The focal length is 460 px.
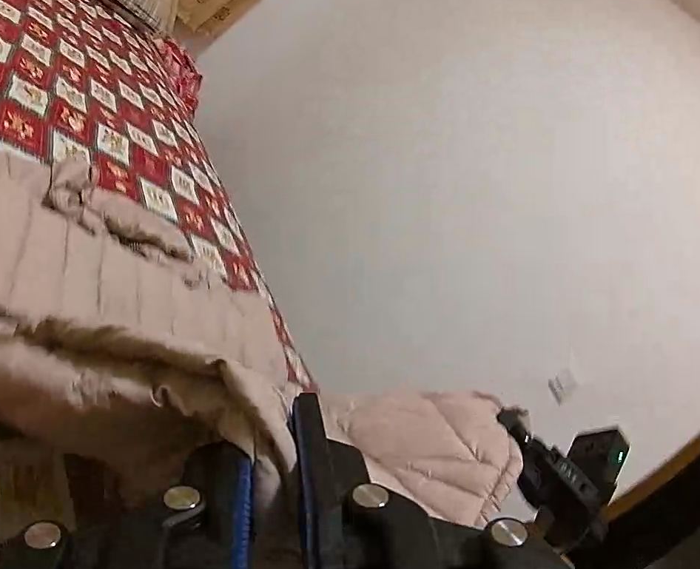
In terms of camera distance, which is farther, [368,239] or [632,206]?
[368,239]

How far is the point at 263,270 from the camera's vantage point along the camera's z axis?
1.862 metres

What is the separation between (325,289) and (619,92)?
142.5cm

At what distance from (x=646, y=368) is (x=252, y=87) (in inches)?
83.08

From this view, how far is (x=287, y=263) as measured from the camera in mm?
1823

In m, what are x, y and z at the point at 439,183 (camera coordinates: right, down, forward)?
(0.337, -0.368, 1.645)

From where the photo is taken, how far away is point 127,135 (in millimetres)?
757

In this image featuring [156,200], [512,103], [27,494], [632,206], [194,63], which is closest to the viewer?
[27,494]

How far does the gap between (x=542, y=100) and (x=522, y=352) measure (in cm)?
95.3

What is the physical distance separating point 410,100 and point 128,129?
51.24 inches

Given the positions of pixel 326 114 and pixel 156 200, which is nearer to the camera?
pixel 156 200

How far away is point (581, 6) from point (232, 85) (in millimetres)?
1740

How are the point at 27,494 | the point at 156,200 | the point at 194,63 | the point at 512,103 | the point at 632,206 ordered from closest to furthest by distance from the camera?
the point at 27,494
the point at 156,200
the point at 632,206
the point at 512,103
the point at 194,63

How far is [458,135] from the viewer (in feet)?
5.444

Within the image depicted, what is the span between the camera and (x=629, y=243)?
1.324m

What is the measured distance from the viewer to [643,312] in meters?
1.256

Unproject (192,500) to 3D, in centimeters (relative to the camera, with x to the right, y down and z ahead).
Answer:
(-2.7, 4.0, 7.3)

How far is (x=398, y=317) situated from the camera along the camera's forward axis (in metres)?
1.582

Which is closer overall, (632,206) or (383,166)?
(632,206)

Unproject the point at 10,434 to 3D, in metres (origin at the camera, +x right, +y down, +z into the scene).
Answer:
(-0.220, 0.102, 0.229)

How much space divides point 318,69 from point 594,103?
1268 mm

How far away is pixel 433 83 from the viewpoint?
176.2 centimetres

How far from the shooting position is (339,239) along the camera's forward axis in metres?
1.755
